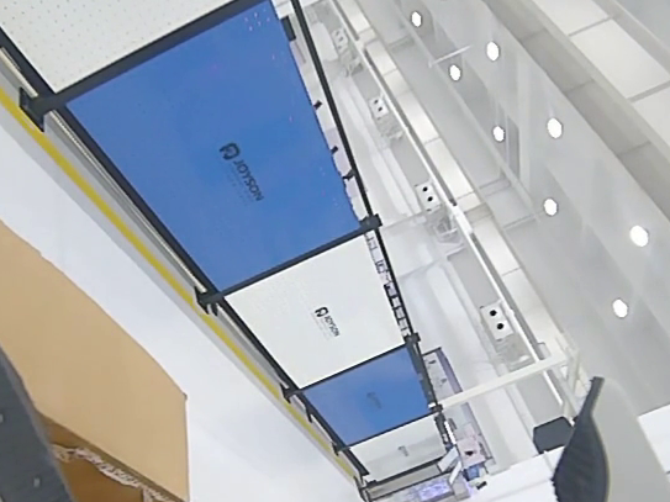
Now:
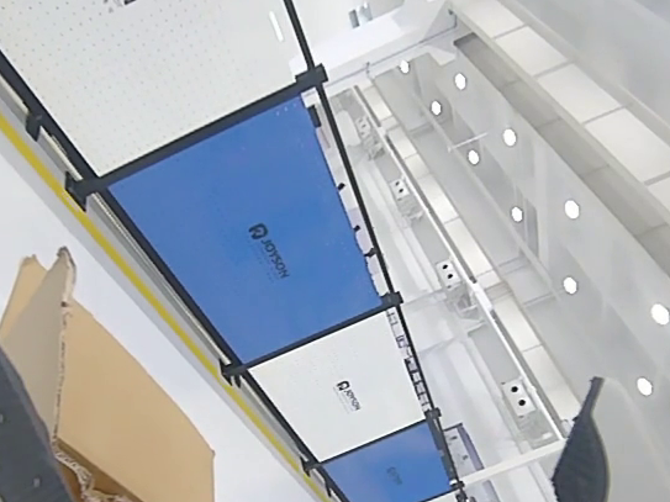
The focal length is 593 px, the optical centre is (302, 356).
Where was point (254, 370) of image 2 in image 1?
[231, 298]
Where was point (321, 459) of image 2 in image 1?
[301, 386]
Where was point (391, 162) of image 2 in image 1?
[370, 78]
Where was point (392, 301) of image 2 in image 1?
[371, 225]
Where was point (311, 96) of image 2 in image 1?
[284, 5]
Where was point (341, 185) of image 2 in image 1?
[317, 104]
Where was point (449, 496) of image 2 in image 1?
[428, 419]
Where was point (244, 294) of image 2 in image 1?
[218, 219]
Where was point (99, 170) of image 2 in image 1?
[55, 86]
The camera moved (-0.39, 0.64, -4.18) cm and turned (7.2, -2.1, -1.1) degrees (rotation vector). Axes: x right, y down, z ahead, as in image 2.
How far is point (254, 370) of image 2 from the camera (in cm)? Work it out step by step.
In image 1: (231, 298)
Lens distortion: small
Corrected for the turn = (231, 298) rotated by (-7.2, 2.1, 1.1) degrees = (254, 372)
Parallax in y = 372 - 370 = 2 px, too small to triangulate
Depth ≈ 364.4 cm
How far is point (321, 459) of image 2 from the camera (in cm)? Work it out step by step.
In image 1: (301, 386)
Lens distortion: small
Corrected for the turn = (301, 386) rotated by (-7.2, 2.1, 1.1) degrees = (322, 462)
Parallax in y = 462 - 459 = 3 px, too small to triangulate
Depth ≈ 446.6 cm
